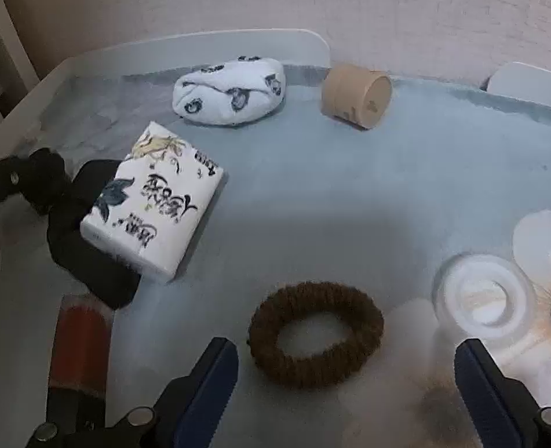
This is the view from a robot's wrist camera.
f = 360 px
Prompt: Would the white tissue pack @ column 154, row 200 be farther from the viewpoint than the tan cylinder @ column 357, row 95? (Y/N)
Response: N.

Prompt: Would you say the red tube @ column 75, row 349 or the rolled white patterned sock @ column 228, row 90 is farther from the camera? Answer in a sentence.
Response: Of the red tube @ column 75, row 349 and the rolled white patterned sock @ column 228, row 90, the one with the larger depth is the rolled white patterned sock.

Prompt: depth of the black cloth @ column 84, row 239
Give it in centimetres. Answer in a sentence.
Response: From the lens, the black cloth @ column 84, row 239 is about 15 cm away.

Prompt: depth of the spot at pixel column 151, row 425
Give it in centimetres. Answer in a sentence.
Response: The camera is separated from the spot at pixel column 151, row 425 by 7 cm.

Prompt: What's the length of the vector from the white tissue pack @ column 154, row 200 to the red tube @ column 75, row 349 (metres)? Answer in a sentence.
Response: A straight line from the white tissue pack @ column 154, row 200 to the red tube @ column 75, row 349 would be 0.07 m long.

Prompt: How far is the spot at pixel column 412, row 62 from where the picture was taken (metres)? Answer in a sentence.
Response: Looking through the camera, the spot at pixel column 412, row 62 is about 0.20 m away.

